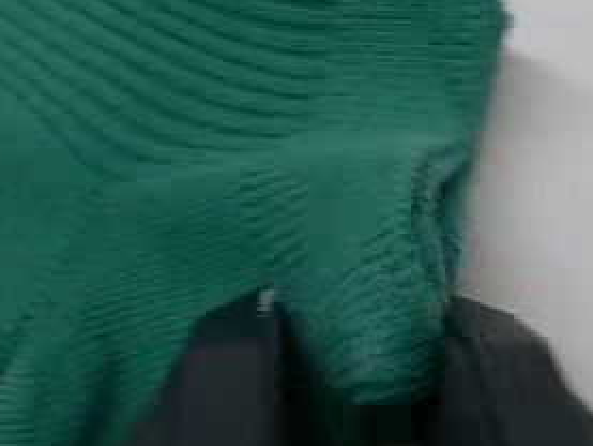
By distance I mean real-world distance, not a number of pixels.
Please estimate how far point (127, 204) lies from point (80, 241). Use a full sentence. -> Going straight from point (127, 204) to point (80, 241) covers 0.008 meters.
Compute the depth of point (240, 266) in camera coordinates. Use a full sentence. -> Relative to the camera, point (240, 266) sits at a depth of 0.099 meters.
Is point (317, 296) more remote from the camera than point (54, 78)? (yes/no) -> No.
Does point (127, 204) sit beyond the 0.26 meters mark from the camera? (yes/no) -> No.
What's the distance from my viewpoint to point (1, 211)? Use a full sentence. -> The image puts point (1, 211) at a depth of 0.113 meters.
